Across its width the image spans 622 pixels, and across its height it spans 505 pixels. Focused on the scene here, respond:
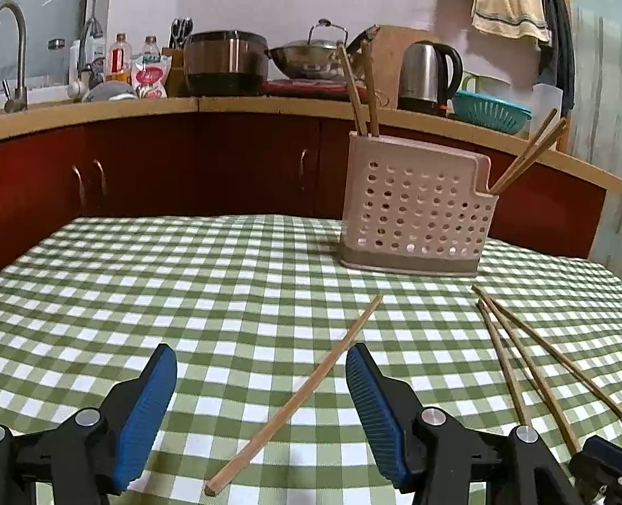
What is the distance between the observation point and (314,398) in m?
0.20

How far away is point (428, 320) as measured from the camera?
0.30m

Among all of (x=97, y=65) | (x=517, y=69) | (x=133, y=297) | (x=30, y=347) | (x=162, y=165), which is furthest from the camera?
(x=517, y=69)

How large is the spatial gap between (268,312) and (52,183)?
1.619ft

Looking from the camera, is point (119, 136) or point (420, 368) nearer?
point (420, 368)

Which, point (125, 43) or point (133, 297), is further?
point (125, 43)

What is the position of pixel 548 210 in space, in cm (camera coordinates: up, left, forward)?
(10.1, -55.9, 64.3)

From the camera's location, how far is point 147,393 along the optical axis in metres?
0.08

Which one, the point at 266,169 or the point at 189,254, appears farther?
the point at 266,169

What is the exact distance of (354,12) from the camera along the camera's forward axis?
42.56 inches

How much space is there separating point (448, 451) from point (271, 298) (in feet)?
0.83

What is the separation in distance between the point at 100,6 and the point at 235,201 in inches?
42.69

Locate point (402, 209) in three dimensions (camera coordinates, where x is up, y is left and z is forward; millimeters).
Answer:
(47, -99, 353)

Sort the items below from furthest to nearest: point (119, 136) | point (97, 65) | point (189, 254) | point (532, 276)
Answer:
1. point (97, 65)
2. point (119, 136)
3. point (532, 276)
4. point (189, 254)

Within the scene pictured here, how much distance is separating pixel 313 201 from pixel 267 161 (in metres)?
0.15

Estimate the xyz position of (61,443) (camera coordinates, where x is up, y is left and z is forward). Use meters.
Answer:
(-0.045, 0.056, 0.053)

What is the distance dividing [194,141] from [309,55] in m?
0.41

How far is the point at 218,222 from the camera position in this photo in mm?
470

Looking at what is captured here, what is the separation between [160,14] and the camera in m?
1.18

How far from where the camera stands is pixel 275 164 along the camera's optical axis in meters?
0.83

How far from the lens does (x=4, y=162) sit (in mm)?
360

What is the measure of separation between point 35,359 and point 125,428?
195mm

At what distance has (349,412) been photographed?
0.19 metres
